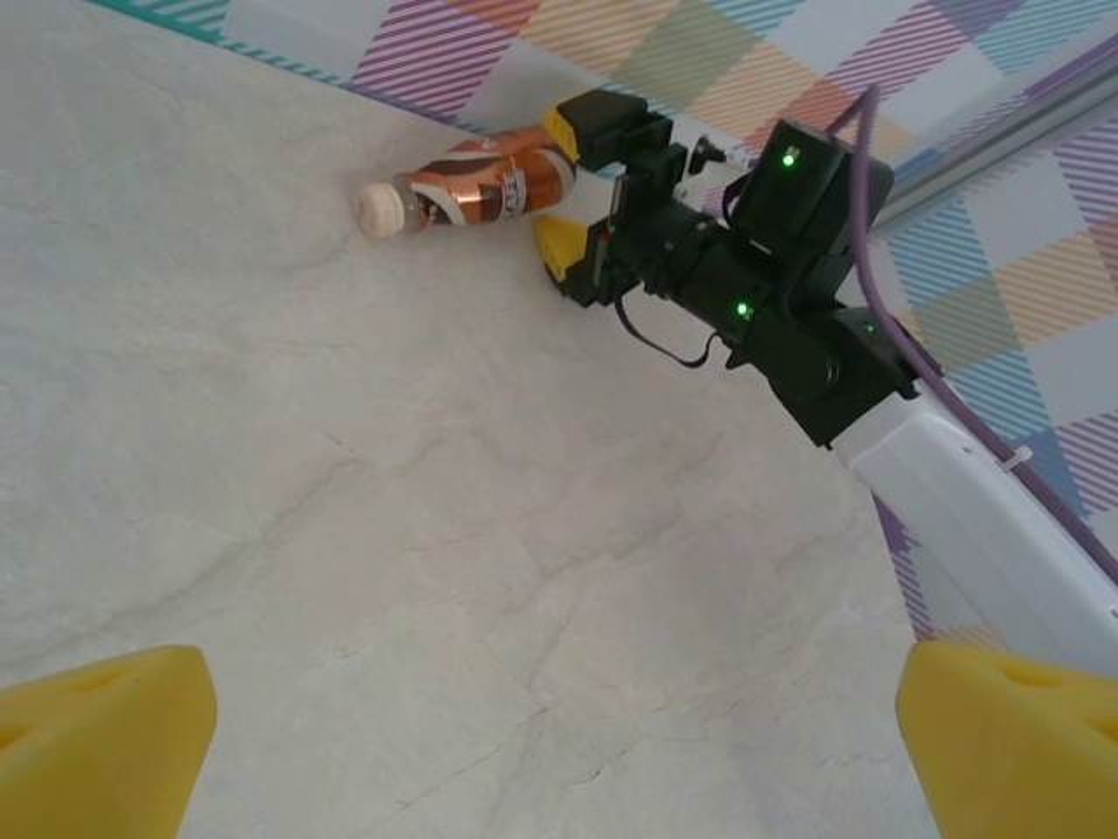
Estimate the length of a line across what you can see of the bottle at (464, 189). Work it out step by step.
Physical size ≈ 5.2 cm
Edge pixels: (454, 147), (473, 222)
Apparent size = √((473 − 454)² + (222 − 147)²) = 77 px
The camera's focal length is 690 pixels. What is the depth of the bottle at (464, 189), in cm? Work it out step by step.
Depth = focal length × physical size / apparent size = 690 × 5.2 / 77 = 46.6 cm
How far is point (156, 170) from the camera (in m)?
0.370
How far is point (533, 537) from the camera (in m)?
0.445
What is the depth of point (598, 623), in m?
0.455
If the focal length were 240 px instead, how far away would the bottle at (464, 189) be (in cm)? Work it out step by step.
Depth = focal length × physical size / apparent size = 240 × 5.2 / 77 = 16.2 cm
